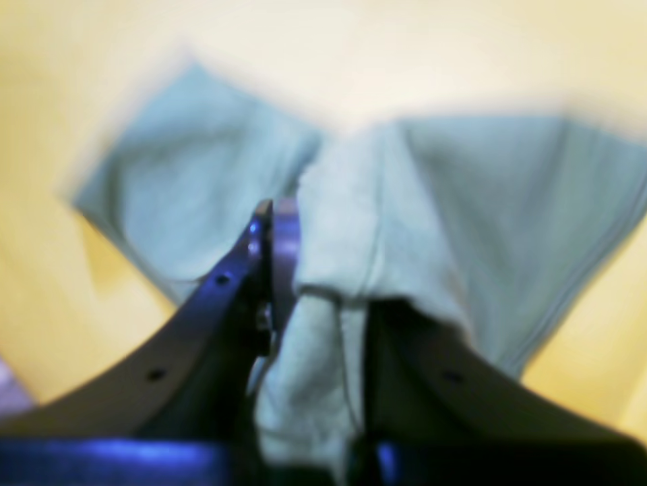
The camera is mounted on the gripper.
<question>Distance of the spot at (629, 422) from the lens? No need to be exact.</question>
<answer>It's about 223 millimetres away.</answer>
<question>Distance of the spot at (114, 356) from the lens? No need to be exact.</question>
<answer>It's about 251 millimetres away.</answer>
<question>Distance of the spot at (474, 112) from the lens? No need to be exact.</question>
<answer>It's about 279 millimetres away.</answer>
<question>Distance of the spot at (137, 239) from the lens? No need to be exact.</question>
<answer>It's about 266 millimetres away.</answer>
